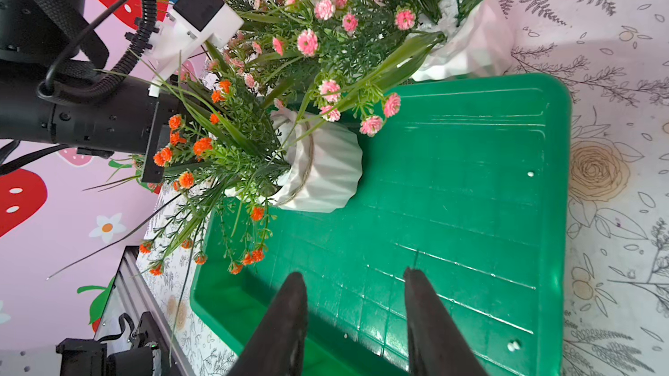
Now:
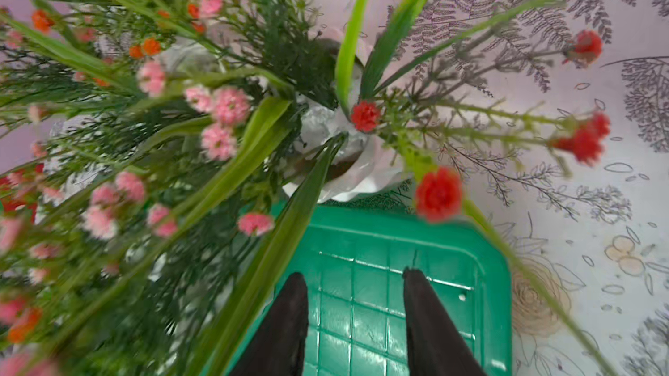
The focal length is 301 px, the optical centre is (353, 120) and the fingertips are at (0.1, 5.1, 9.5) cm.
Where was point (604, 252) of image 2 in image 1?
[662, 128]
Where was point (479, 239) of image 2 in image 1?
[545, 78]
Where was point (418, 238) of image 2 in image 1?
[498, 88]
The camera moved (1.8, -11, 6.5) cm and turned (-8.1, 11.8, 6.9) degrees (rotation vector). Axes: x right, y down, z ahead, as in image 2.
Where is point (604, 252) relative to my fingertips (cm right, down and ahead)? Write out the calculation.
In image 1: (662, 128)
Lens distortion: small
Corrected for the turn = (662, 128) rotated by (8.1, -11.8, -6.9) degrees = (555, 59)
Shift in y = 59 - 252 = -193 px
Pixels from centre = 59 - 120 = -61 px
Depth = (focal length * move down - pixels from centre * move ahead) / shift = (301 * (-11) - (-61) * 6.5) / (-193) = (-3311 - (-396.5)) / (-193) = -2914.5 / (-193) = 15.1 cm
Right of the camera ~ 12.7 cm
Down from the camera ~ 6.2 cm
From the fingertips = (right, down, depth) - fingertips = (12.7, 6.2, 15.1) - (0.1, 5.1, 9.5) = (12.6, 1.1, 5.6) cm
Between the fingers? no
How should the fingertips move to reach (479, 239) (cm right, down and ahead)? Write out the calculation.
In image 1: (545, 78)
Lens distortion: small
Corrected for the turn = (545, 78) rotated by (8.1, -11.8, -6.9) degrees = (463, 22)
Shift in y = 22 - 239 = -217 px
Pixels from centre = 22 - 120 = -98 px
Depth = (focal length * move down - pixels from centre * move ahead) / shift = (301 * (-11) - (-98) * 6.5) / (-217) = (-3311 - (-637)) / (-217) = -2674 / (-217) = 12.3 cm
Right of the camera ~ 5.2 cm
Down from the camera ~ 4.5 cm
From the fingertips = (right, down, depth) - fingertips = (5.2, 4.5, 12.3) - (0.1, 5.1, 9.5) = (5.1, -0.6, 2.8) cm
Between the fingers? no
